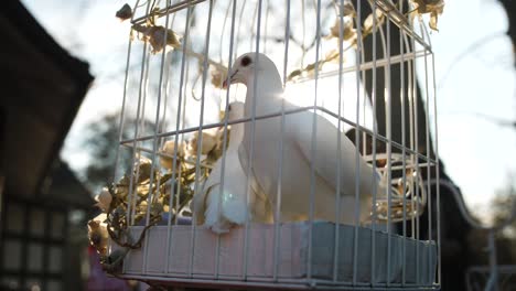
**Can the hand, opened 31 cm, get around the white dove seen at <299, 152>?
a: No
b: Yes**
b

**In the real world, how long is the cage floor tray seen at <288, 252>?
a: 21.4 cm
b: 43.3 cm
c: 87.6 cm**
b

